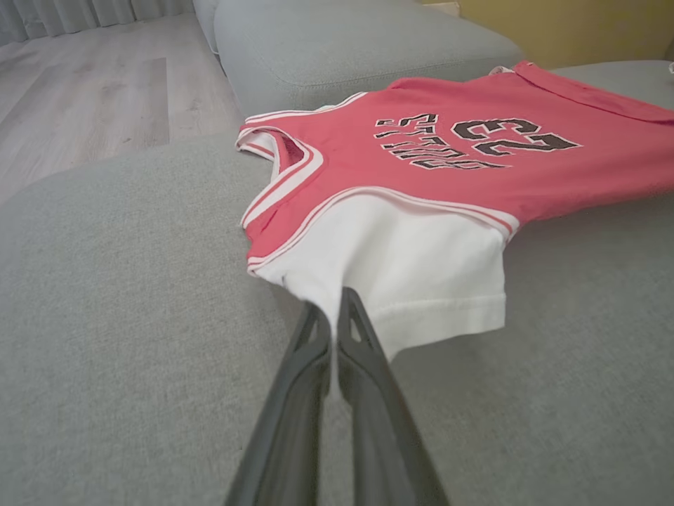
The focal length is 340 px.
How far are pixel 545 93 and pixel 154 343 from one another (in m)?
0.455

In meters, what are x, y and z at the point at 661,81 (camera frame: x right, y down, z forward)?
(0.432, -0.229, 0.449)

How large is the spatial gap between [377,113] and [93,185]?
0.962ft

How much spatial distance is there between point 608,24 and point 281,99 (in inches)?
25.57

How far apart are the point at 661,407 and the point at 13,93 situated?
2.594m

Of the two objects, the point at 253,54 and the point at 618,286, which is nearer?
the point at 618,286

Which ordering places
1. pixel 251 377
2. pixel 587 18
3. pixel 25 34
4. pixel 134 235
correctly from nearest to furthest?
pixel 251 377 → pixel 134 235 → pixel 587 18 → pixel 25 34

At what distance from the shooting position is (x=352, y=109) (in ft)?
1.219

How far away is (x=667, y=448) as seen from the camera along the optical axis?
0.157m

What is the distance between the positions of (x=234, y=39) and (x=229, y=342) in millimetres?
1047

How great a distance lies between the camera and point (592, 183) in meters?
0.226

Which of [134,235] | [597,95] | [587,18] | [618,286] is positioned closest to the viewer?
[618,286]

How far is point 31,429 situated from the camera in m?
0.164

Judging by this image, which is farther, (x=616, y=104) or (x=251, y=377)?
(x=616, y=104)

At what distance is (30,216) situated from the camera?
0.306 m

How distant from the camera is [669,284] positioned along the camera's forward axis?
0.699 ft

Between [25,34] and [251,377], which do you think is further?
[25,34]

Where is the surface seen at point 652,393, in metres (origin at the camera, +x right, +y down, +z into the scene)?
(0.166, 0.074, 0.173)

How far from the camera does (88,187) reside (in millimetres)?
328

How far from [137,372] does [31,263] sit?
0.158m

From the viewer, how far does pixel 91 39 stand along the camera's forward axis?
248.4 centimetres

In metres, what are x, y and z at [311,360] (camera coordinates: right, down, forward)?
(-0.006, 0.024, 0.075)

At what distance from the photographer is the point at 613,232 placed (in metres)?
0.241
